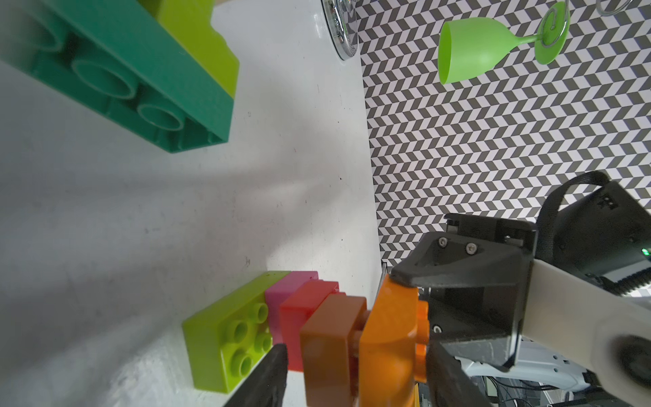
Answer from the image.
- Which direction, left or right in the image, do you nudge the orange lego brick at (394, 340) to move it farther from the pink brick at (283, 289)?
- right
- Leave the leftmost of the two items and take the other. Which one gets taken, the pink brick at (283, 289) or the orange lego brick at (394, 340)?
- the orange lego brick
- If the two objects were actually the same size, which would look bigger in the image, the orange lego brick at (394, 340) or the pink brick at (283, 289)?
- the orange lego brick
